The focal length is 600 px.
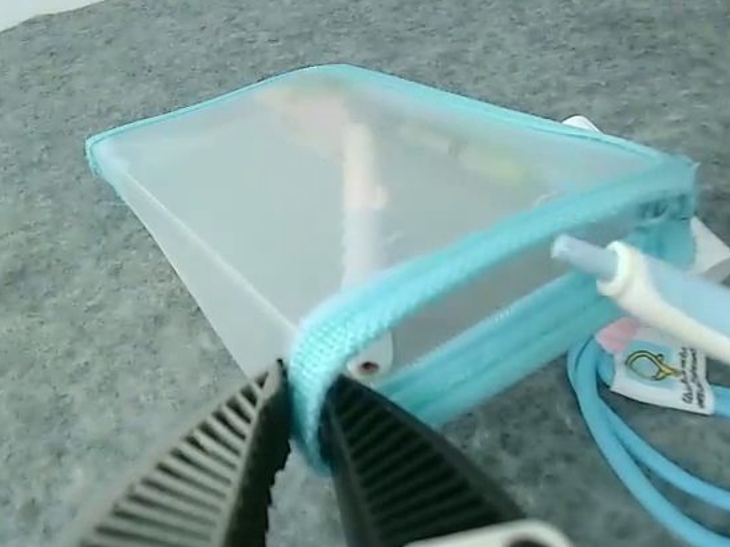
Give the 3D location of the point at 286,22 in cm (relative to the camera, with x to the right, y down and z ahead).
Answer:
(-3.9, -12.4, 29.9)

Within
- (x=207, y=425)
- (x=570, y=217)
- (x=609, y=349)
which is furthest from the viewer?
(x=609, y=349)

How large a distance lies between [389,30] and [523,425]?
19.1 cm

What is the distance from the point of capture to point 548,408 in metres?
0.178

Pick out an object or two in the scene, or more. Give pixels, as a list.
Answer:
- pen [682, 306]
- pouch [375, 209]

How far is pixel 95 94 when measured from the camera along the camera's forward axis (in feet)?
0.969

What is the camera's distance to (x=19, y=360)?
0.722ft

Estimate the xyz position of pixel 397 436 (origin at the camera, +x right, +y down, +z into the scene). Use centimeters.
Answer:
(0.5, 2.7, 10.1)

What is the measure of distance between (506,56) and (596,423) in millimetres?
159

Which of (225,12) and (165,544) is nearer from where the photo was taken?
(165,544)

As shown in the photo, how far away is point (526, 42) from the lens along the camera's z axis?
0.258 metres

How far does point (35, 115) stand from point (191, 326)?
159 mm

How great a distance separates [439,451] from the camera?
0.315 ft

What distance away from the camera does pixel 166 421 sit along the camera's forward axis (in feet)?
0.649

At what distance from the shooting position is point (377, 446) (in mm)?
99

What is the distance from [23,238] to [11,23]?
16.6cm

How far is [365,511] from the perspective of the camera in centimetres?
8.5

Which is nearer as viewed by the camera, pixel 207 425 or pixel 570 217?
pixel 207 425
